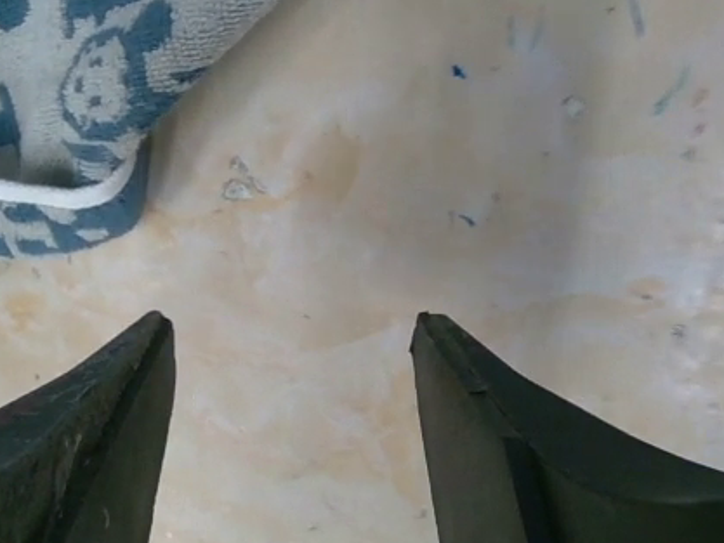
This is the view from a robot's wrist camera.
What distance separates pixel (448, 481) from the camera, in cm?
approx. 11.5 centimetres

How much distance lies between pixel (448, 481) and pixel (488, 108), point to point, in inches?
approx. 3.4 inches

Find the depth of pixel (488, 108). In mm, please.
approx. 168 millimetres

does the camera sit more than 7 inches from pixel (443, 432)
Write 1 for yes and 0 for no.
0

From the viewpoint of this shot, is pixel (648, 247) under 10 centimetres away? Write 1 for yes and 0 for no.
0

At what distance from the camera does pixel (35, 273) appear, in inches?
approx. 8.7 inches

